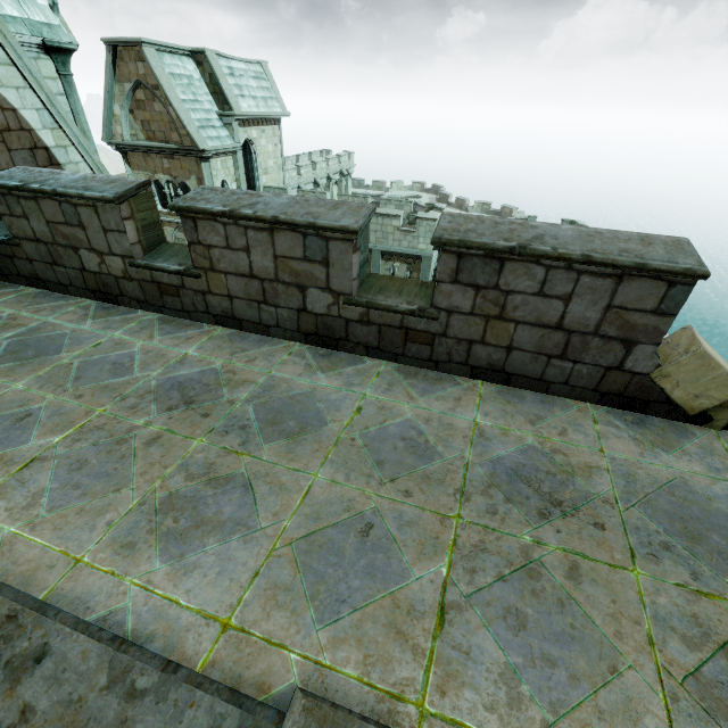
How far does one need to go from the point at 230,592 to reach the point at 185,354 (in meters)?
3.10

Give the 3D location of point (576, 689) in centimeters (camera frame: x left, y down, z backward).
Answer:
(-121, 186, -208)

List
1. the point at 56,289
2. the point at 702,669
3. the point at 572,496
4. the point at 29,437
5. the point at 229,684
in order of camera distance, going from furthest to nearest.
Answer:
the point at 56,289 > the point at 29,437 > the point at 572,496 > the point at 702,669 > the point at 229,684

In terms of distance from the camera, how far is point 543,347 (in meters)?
3.96

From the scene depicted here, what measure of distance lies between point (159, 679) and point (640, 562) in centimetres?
324

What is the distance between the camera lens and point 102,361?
447 centimetres

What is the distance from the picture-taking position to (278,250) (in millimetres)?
4297

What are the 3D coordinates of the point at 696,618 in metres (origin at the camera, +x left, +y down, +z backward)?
(-2.19, 1.68, -2.40)

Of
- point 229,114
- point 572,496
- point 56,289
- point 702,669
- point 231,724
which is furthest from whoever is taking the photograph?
point 229,114

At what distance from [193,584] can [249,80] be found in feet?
94.9

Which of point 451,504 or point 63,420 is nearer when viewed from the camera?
point 451,504

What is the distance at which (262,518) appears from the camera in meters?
2.86

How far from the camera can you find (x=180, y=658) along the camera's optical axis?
2.13m

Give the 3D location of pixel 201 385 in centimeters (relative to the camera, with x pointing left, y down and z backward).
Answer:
(186, 24, -417)

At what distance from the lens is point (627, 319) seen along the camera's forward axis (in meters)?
3.55

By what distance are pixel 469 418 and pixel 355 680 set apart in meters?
2.48

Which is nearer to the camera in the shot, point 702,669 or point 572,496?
point 702,669

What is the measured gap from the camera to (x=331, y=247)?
4070mm

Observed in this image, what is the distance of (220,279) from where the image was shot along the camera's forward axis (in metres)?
4.79

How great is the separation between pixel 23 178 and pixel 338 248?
4.81m

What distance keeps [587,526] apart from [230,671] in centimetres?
272

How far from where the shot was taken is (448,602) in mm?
2422

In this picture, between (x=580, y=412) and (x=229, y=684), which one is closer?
(x=229, y=684)
